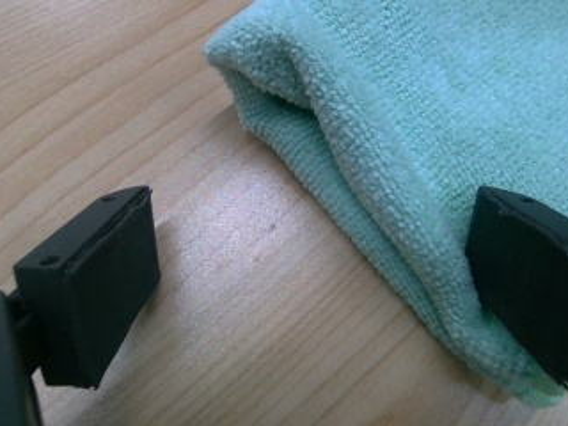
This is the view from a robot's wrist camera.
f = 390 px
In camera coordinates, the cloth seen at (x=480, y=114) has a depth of 10.3 cm.
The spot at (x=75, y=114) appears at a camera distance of 11.6 cm.
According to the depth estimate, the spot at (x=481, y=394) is 9.6 cm from the camera.
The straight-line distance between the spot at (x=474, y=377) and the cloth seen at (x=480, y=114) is 6.9 cm.
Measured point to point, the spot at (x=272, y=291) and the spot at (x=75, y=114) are 7.9 cm apart.
